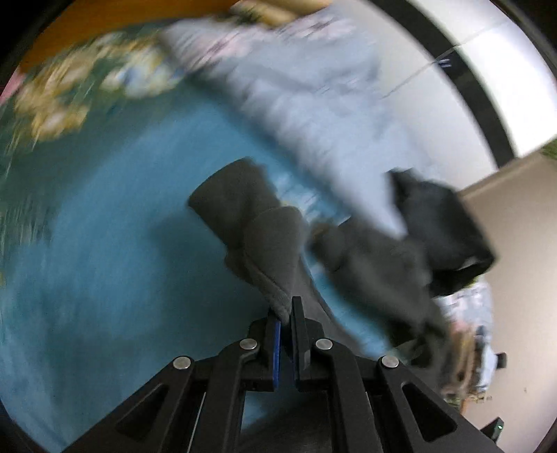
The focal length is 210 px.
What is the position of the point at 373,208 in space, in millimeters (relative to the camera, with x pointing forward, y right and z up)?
(364, 169, 65)

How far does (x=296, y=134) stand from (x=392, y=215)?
25.5 centimetres

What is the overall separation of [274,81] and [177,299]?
37.8cm

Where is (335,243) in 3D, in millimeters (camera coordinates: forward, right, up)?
(295, 77, 0)

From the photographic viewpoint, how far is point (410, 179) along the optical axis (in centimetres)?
47.9

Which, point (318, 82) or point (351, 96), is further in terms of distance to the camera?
point (351, 96)

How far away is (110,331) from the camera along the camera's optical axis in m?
0.14

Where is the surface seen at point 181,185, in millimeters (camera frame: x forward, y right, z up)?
(232, -120, 70)

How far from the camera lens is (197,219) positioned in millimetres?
231

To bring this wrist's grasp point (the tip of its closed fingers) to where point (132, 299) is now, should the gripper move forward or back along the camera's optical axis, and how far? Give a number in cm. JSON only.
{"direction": "forward", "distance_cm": 3.3}

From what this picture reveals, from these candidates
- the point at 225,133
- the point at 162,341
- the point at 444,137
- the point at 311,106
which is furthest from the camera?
the point at 444,137

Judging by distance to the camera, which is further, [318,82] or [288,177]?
[318,82]

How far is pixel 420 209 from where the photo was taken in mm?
443

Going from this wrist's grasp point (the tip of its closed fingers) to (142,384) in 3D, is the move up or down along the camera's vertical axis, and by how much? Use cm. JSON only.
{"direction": "down", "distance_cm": 9.7}

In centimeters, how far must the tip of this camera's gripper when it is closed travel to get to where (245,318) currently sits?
10.9

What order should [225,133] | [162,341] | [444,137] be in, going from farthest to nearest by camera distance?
[444,137] > [225,133] > [162,341]

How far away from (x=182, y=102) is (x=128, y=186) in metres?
0.18

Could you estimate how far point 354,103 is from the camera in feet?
1.97

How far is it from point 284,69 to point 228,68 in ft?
0.46

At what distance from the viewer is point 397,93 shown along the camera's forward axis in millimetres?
1027

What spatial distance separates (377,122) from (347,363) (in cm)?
81.2

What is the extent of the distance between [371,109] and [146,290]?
2.944 feet

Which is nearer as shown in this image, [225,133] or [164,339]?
[164,339]

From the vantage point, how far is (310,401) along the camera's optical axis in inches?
8.30

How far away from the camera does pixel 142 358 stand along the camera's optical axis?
149mm

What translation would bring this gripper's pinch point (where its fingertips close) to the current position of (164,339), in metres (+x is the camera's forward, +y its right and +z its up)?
(0.038, -0.112, -0.057)

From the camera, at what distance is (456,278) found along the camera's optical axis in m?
0.38
